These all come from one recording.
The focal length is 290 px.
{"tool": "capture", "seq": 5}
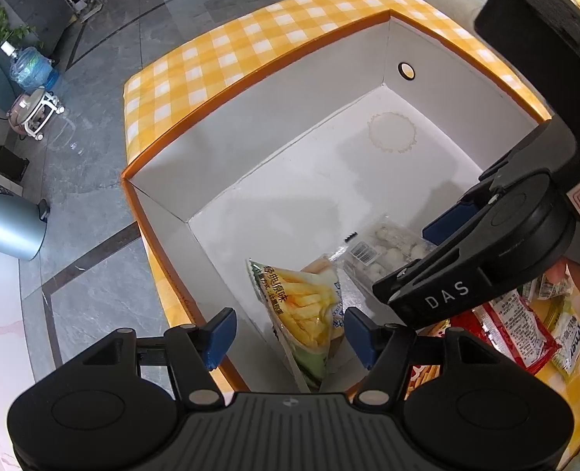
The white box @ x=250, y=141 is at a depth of 10.1 inches.
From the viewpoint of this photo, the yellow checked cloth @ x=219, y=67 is 14.4 inches away.
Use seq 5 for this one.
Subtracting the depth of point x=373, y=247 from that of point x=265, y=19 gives 6.9 inches.
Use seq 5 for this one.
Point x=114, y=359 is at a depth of 2.9 inches.
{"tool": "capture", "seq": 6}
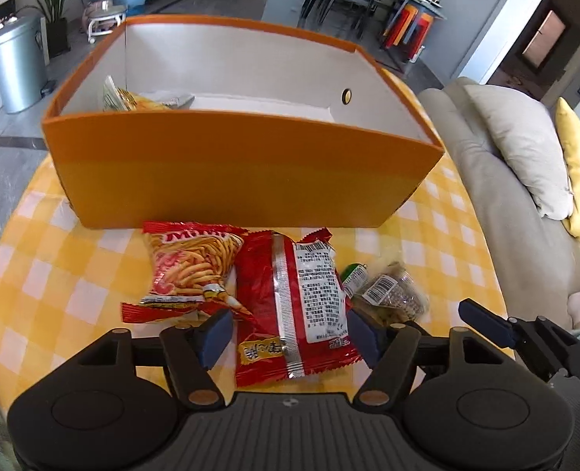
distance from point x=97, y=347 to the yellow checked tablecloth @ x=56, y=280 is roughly 6.0 inches
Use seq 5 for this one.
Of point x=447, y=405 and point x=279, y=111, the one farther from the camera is point x=279, y=111.
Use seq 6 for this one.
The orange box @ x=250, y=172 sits 7.5 inches from the camera.
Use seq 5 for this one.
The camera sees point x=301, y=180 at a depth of 11.2 inches.
